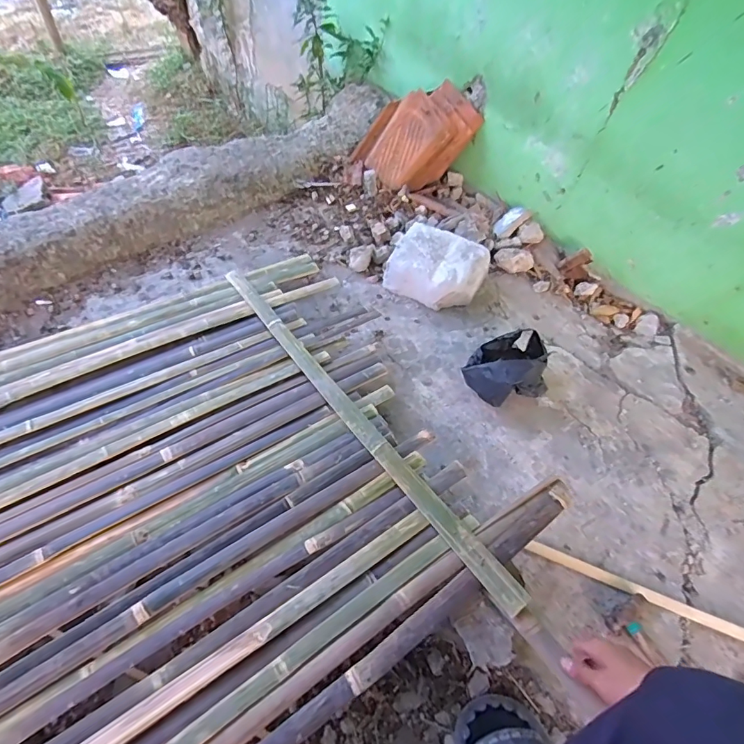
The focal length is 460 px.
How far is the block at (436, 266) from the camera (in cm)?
119.2
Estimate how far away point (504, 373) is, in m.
0.92
